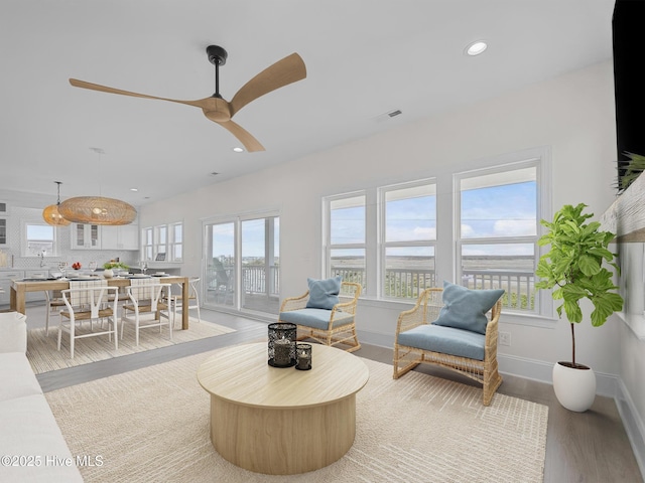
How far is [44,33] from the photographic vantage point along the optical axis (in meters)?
2.18

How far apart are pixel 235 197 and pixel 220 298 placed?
2.25 m

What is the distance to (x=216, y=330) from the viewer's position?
15.6 ft

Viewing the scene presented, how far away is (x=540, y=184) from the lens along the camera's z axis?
2.93m

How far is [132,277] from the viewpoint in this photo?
4.71 m

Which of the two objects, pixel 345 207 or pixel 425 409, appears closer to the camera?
pixel 425 409

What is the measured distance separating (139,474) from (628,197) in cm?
276

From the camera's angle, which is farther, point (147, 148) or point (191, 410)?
point (147, 148)

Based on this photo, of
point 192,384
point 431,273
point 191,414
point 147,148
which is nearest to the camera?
point 191,414

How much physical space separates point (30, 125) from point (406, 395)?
500 centimetres

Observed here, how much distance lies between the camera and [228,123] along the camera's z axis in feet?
8.30

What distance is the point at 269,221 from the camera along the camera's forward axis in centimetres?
590

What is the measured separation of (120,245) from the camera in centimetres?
902

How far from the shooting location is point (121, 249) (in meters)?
9.06

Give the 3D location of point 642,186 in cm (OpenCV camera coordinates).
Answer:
(117, -20, 114)

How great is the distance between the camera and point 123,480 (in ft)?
5.19

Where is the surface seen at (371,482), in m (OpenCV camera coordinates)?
(0.25, 1.22, 1.59)

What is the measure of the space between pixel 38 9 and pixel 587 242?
386cm

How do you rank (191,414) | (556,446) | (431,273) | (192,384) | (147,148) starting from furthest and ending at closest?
(147,148) > (431,273) > (192,384) > (191,414) > (556,446)

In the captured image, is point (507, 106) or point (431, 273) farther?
point (431, 273)

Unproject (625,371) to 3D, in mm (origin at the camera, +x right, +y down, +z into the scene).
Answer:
(2191, 944, 2264)

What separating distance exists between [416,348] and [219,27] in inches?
114

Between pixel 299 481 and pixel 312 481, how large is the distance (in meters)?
0.07
